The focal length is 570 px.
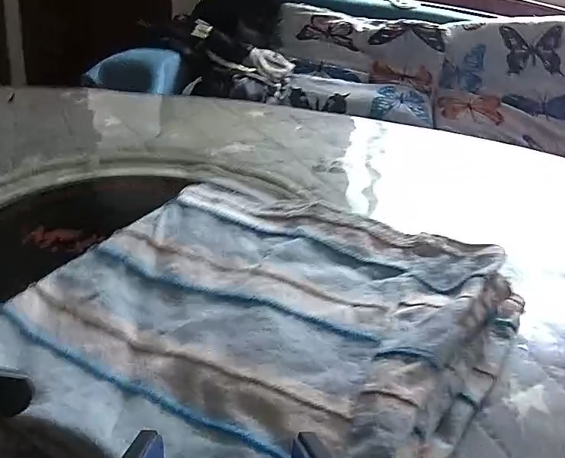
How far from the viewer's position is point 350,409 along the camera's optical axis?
18.1 cm

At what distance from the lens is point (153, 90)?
1512mm

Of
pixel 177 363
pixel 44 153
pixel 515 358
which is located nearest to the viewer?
pixel 177 363

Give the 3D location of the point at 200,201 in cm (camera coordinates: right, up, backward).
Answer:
(-4.8, 1.7, -32.9)

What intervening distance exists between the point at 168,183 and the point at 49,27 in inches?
106.70

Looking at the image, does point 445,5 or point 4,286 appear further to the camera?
point 445,5

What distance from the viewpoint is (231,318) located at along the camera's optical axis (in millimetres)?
229

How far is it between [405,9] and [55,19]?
1837mm

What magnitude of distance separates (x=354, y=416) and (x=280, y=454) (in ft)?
0.09

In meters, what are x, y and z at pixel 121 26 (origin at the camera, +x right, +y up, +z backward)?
(-0.754, 1.008, -2.534)

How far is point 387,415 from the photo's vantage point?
0.17 m

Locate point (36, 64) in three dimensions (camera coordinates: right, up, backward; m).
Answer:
(-1.260, 0.905, -2.667)

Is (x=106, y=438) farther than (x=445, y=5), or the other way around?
(x=445, y=5)

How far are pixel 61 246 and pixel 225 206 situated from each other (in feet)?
0.36

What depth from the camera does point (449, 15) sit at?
6.074 ft

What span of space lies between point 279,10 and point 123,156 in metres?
1.69

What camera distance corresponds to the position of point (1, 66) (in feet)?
8.67

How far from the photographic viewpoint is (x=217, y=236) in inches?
11.78

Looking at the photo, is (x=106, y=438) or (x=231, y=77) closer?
(x=106, y=438)

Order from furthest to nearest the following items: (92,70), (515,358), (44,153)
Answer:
1. (92,70)
2. (44,153)
3. (515,358)

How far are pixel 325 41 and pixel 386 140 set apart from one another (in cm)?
147.8

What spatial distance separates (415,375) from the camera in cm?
18.8

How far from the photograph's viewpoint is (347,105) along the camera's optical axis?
173.9cm
